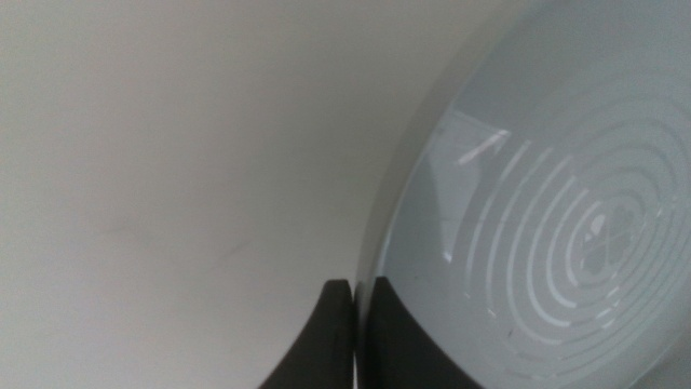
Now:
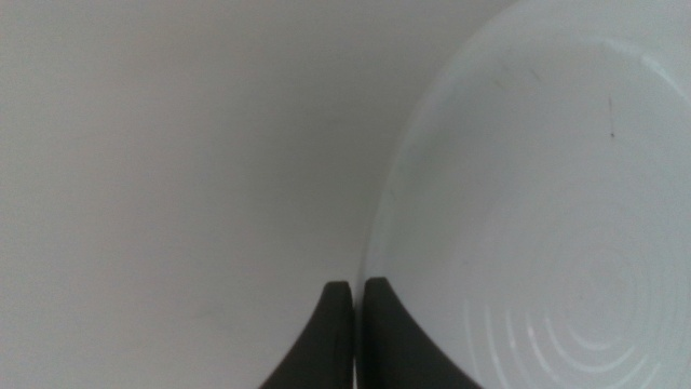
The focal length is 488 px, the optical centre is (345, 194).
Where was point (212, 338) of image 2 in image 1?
[116, 258]
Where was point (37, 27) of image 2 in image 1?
out of view
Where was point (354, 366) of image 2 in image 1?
on the gripper
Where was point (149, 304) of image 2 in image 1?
[30, 219]
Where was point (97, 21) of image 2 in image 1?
out of view
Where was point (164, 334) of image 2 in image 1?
[55, 254]
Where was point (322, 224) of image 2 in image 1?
[249, 118]
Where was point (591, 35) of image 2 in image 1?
out of view
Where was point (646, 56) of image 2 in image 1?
out of view
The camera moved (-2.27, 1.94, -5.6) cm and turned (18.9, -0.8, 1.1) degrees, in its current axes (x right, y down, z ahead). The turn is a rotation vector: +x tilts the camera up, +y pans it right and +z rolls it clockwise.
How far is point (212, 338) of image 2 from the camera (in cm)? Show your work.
Match in image 1: (116, 258)
Lens distortion: small
With the camera's turn undone = (116, 258) rotated by (-18.9, 0.8, -1.1) degrees = (103, 440)
Disparity in x = 103 - 212 = -109 px
Pixels from centre = 103 - 345 = -242 px
Depth = (focal length * move right - pixels from centre * move ahead) / disparity = (488 * (-2.27) - (-242) * (-5.6)) / (-109) = (-1107.76 - 1355.2) / (-109) = -2462.96 / (-109) = 22.6 cm
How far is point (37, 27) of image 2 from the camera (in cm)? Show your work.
Match in image 1: out of view, so can't triangulate
Depth by eye ~ 23.4 cm
